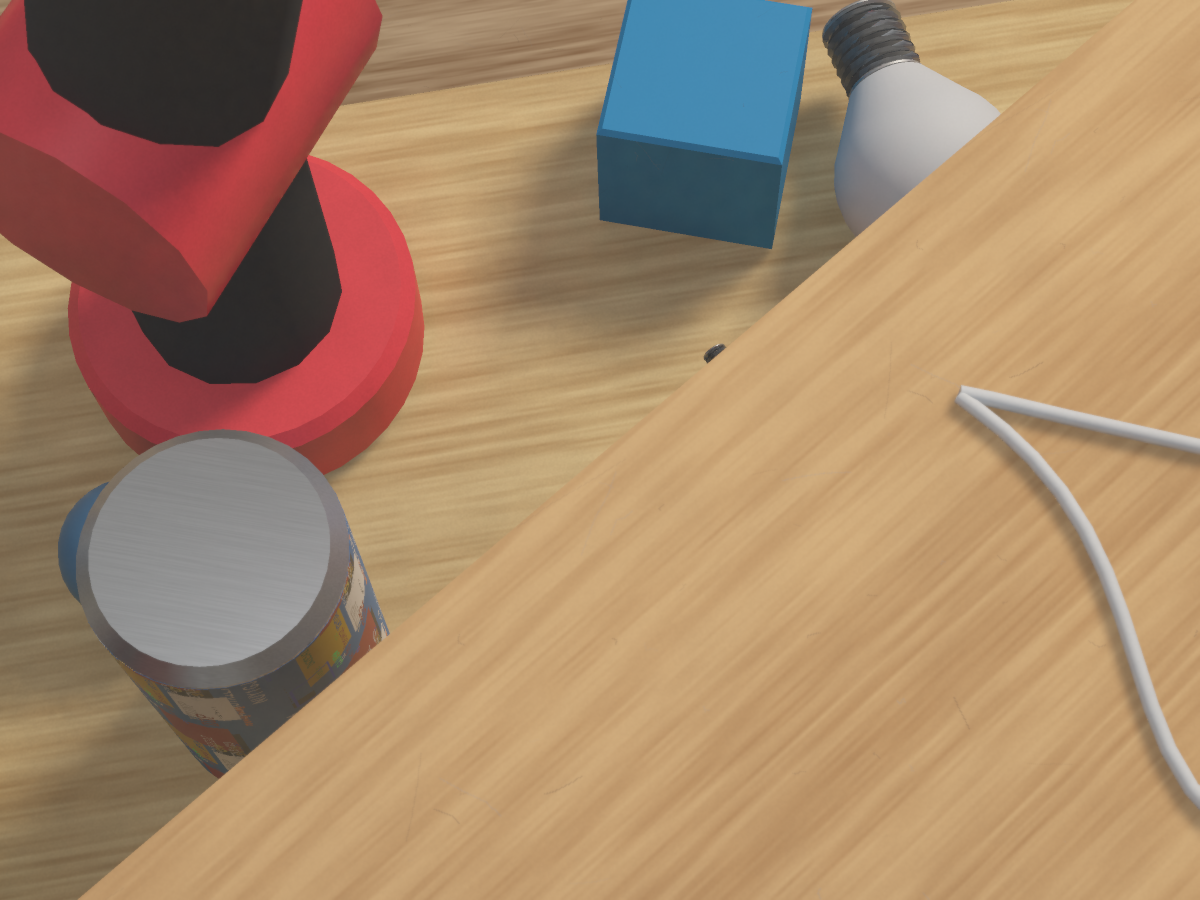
Distance of the block at <702, 117> from the lens? Roughly 62.0 cm.
Distance of the can at <225, 587> from the lens? Roughly 49.7 cm.
Distance of pixel <223, 214> from the lens? Roughly 49.4 cm.
Distance of pixel <1031, 197> from the lens? Roughly 44.8 cm.
